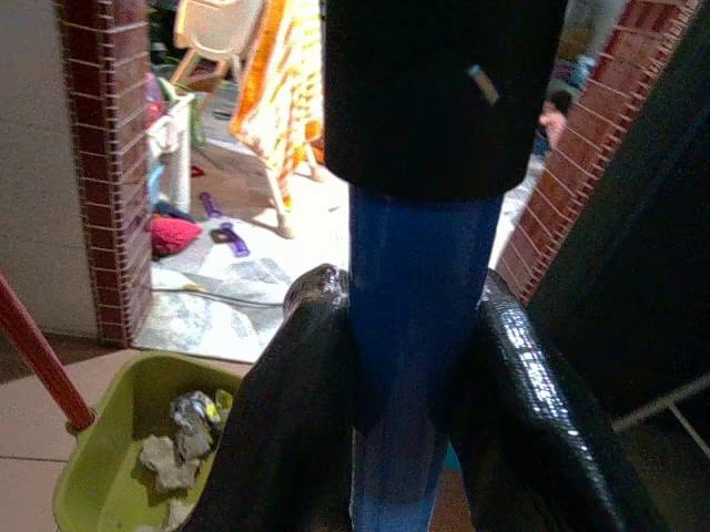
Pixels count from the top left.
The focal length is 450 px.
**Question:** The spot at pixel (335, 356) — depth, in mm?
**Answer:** 65

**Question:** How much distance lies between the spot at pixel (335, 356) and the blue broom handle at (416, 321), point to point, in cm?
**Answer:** 1.3

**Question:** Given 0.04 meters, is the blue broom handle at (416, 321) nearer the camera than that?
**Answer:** no

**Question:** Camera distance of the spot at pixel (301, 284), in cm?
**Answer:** 9.1

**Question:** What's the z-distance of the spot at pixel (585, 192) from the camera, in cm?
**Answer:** 89.0

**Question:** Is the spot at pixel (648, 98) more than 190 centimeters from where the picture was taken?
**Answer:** no

